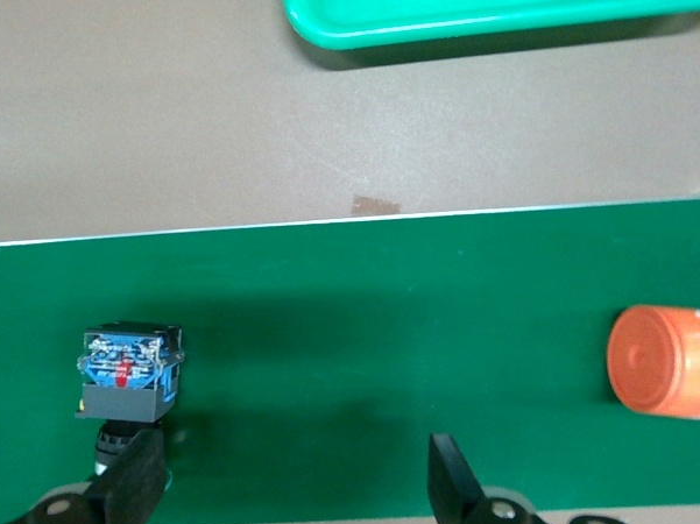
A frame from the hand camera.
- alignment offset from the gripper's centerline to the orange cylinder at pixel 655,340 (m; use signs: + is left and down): -0.143, -0.033
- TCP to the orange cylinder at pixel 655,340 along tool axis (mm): 20
